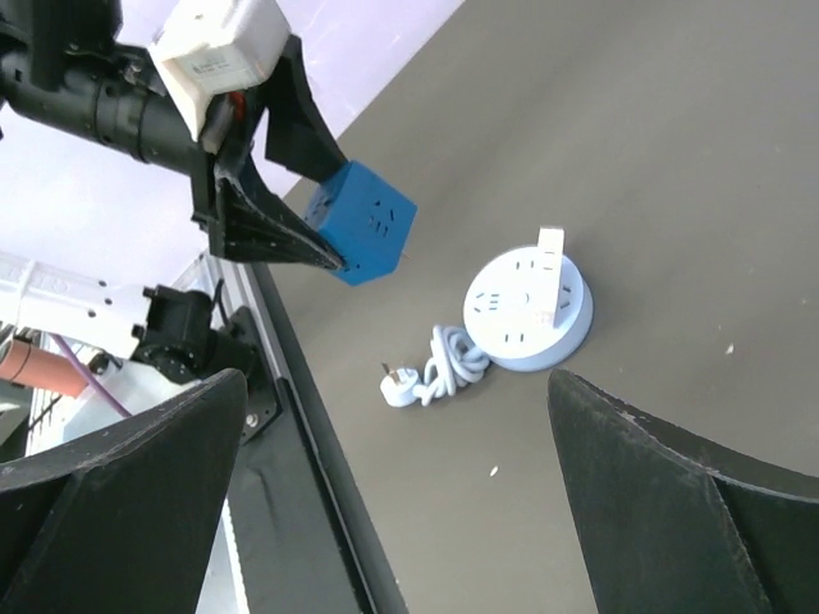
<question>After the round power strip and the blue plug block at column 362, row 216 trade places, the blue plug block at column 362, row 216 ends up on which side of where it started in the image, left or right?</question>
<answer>Right.</answer>
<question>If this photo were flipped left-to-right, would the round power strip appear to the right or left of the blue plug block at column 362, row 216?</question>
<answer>Left.</answer>
